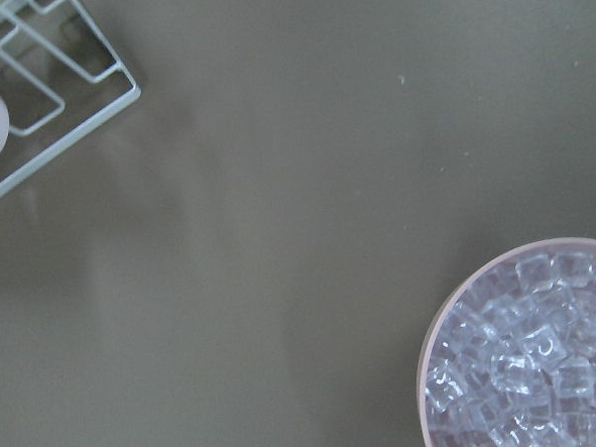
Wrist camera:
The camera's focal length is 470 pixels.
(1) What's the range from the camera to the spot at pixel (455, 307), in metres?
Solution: 0.309
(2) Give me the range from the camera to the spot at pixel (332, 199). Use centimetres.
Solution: 40.0
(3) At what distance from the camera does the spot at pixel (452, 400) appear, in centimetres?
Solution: 32.1
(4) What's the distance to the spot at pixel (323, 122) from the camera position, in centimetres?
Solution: 40.8
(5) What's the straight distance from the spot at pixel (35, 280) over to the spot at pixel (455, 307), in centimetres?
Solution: 33.2
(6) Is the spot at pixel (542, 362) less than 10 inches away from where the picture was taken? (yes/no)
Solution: No
